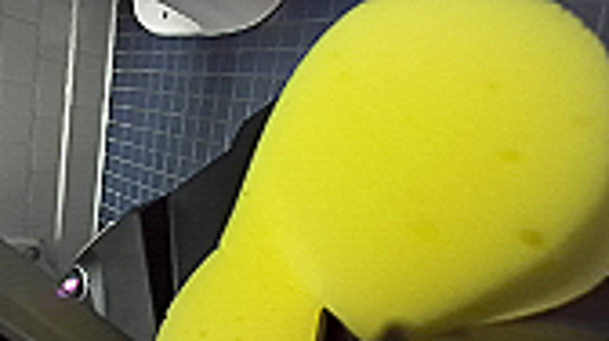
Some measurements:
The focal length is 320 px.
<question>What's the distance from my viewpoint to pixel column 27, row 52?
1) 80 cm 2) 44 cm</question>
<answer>1</answer>
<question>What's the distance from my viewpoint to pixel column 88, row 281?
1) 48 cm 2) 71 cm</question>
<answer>1</answer>
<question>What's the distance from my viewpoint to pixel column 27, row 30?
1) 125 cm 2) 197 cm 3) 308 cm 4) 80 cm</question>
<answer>4</answer>
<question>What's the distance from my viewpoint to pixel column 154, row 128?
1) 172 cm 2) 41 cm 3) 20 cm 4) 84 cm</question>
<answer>4</answer>
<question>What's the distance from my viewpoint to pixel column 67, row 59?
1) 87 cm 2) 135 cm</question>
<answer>1</answer>
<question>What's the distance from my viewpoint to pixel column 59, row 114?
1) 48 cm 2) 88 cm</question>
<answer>2</answer>
